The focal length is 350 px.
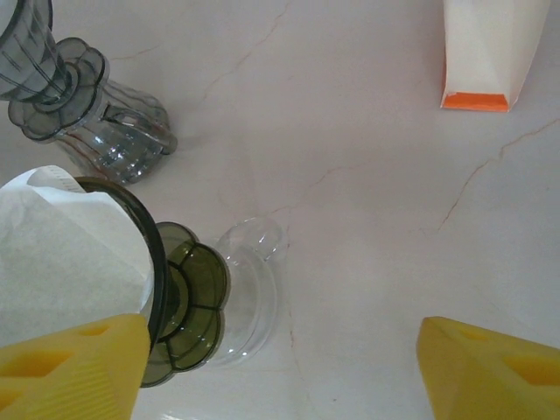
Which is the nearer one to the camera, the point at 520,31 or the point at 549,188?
the point at 520,31

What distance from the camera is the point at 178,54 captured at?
39.8 cm

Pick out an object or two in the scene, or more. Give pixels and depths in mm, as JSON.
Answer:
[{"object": "green dripper", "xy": [188, 306], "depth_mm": 203}]

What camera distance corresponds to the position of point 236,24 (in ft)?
1.270

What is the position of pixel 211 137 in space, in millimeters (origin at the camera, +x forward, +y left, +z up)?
(354, 69, 74)

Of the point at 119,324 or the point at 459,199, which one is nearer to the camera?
the point at 119,324

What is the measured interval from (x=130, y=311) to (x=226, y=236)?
12.6 cm

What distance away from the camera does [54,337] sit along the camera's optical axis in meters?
0.076

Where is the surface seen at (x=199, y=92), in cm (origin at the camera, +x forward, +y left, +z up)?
(37.5, 8.7, 12.9)

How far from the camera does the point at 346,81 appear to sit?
330 millimetres

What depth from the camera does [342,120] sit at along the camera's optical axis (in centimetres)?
32.0

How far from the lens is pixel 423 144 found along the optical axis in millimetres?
294

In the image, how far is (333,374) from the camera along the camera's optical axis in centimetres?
26.4

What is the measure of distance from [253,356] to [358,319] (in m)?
0.091

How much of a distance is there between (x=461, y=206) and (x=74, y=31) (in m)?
0.520

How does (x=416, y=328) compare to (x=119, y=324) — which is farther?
(x=416, y=328)

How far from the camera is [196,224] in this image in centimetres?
33.0

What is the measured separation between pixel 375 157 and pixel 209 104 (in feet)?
0.603
